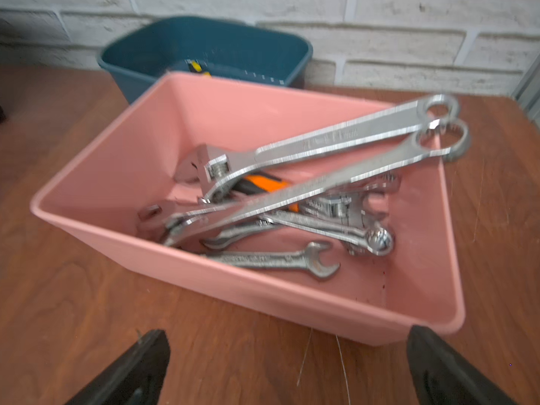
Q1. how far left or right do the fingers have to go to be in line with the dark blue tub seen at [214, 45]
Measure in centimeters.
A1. Should be 12.8 cm to the left.

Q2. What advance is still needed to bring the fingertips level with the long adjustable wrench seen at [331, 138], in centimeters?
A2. 14.7 cm from the fingertips.

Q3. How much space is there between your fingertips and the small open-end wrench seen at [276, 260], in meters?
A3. About 0.113 m.

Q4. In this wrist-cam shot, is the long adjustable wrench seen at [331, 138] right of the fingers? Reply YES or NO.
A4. YES

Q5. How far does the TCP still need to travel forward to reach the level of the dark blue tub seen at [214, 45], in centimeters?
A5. 39.1 cm forward.

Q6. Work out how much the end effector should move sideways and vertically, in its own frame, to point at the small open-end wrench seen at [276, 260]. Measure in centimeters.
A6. To line the gripper up with the small open-end wrench seen at [276, 260] in its own frame, it should move 1.6 cm to the left and 4.4 cm down.

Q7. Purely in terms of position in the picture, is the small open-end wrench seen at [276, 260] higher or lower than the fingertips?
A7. In the picture, the small open-end wrench seen at [276, 260] appears higher than the fingertips.

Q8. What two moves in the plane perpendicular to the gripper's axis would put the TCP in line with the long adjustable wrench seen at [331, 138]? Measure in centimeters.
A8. Go 2.9 cm to the right and 3.8 cm up.

